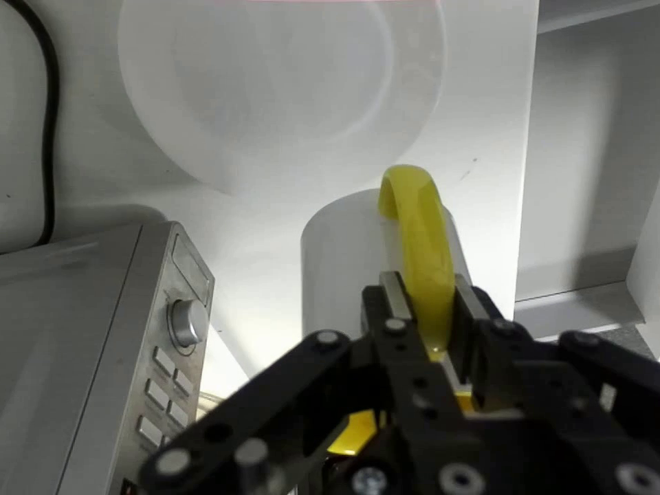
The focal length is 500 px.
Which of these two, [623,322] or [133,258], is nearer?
[133,258]

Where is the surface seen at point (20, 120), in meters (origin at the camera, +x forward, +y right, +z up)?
(0.317, -0.192, 0.079)

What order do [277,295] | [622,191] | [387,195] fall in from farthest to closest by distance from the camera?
1. [622,191]
2. [277,295]
3. [387,195]

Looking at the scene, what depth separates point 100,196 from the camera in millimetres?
364

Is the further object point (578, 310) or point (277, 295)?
point (578, 310)

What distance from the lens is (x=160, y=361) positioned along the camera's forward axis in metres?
0.298

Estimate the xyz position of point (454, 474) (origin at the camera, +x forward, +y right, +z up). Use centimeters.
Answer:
(7.4, 1.9, -3.4)

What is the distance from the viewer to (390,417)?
10.6cm

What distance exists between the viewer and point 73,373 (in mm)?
280

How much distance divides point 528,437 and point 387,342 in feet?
0.130

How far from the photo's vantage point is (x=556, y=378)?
0.334ft

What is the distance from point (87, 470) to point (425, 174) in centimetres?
20.4

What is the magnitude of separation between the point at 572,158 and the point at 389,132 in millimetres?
396

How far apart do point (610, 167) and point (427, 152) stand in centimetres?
40.7

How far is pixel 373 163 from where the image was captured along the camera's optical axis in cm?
34.9

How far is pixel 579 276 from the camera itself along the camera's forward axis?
0.794m

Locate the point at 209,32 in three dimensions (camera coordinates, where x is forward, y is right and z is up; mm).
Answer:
(284, -67, 120)

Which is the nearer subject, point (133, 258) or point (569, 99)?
point (133, 258)

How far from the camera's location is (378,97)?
1.039ft

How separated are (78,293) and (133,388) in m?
0.097

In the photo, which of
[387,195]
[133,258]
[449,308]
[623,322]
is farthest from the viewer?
[623,322]

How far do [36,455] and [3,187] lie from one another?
7.73 inches

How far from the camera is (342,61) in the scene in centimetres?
30.1
